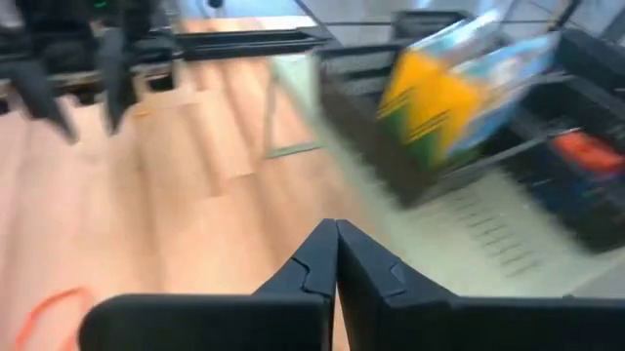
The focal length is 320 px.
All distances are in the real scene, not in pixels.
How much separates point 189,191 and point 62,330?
18.3cm

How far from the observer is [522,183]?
0.258m

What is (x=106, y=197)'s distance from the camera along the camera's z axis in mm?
377

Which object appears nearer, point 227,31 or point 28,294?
point 28,294

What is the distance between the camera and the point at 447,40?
0.188 meters

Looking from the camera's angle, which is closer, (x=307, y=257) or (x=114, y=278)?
(x=307, y=257)

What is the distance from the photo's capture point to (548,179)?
0.238 m

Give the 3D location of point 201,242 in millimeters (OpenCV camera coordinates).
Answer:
(-123, 72, 357)

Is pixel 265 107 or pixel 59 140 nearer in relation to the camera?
pixel 59 140

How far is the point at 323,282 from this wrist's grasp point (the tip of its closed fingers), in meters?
0.045

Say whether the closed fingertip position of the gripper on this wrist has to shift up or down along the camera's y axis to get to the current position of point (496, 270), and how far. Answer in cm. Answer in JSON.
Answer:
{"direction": "down", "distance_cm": 4.2}

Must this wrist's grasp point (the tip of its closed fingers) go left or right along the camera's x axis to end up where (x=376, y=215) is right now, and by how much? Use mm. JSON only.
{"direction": "right", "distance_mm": 36}

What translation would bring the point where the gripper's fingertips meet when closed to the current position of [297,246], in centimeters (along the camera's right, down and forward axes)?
(-2.6, 6.1, 26.4)

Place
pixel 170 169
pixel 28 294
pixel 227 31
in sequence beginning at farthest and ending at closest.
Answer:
pixel 227 31, pixel 170 169, pixel 28 294

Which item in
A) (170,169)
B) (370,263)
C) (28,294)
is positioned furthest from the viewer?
(170,169)

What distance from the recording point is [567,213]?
231 mm

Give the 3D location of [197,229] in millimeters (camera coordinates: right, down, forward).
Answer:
(-131, 59, 367)

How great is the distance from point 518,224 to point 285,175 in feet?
0.936

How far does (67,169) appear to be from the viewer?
39.5 cm

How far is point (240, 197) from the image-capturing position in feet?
1.336

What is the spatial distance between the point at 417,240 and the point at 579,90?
0.760 feet

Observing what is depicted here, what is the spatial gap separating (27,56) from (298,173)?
1.005 ft

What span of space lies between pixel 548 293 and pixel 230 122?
441 millimetres

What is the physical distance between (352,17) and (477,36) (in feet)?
10.138

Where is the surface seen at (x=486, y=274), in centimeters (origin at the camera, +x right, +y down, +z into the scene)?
(11.5, 6.2, 20.5)

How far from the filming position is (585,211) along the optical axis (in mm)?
220

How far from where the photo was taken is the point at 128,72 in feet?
1.050
